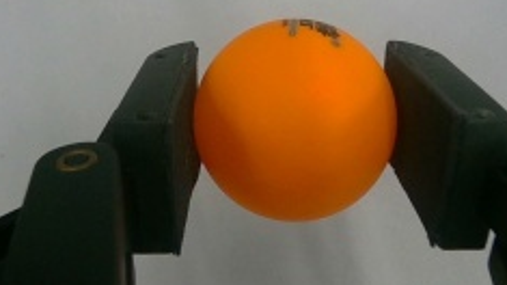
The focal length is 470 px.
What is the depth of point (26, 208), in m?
0.063
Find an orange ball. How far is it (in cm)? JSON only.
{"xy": [294, 119], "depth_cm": 8.9}
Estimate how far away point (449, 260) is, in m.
0.149
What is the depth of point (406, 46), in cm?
10.5
